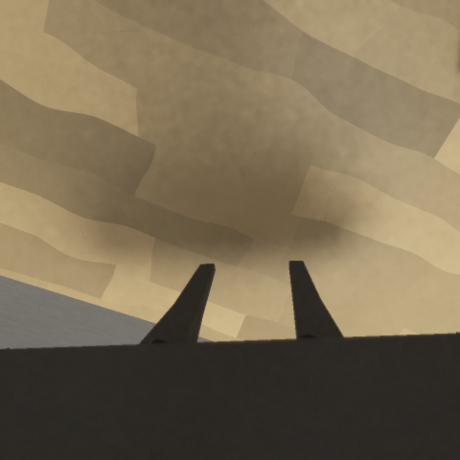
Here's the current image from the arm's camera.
Prompt: Point (60, 24): lateral and vertical shift needed to align the TCP?
Response: left by 68 millimetres / up by 92 millimetres

Prompt: how far away is point (342, 22) from the camera in this shot
Response: 113 millimetres

Prompt: sideways offset point (342, 22) vs gripper
Response: right by 36 millimetres

